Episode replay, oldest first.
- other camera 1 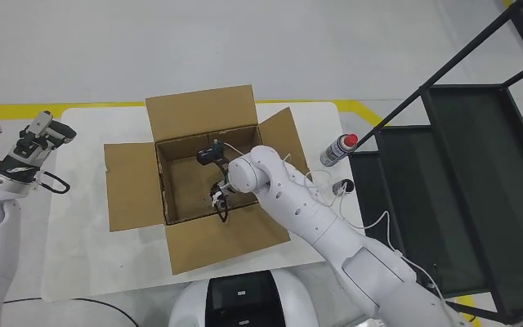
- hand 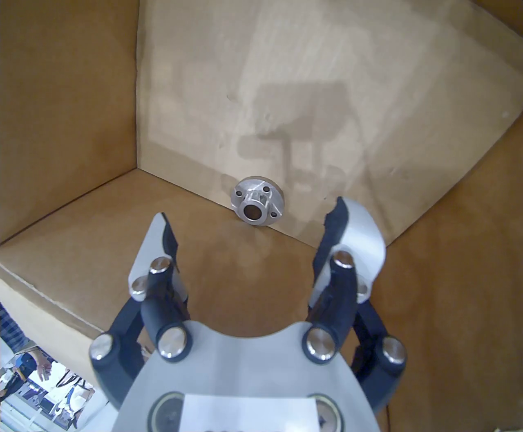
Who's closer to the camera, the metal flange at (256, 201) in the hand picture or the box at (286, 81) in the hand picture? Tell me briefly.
The box, I think.
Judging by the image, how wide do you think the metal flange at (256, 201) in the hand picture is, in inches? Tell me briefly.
2.2 inches
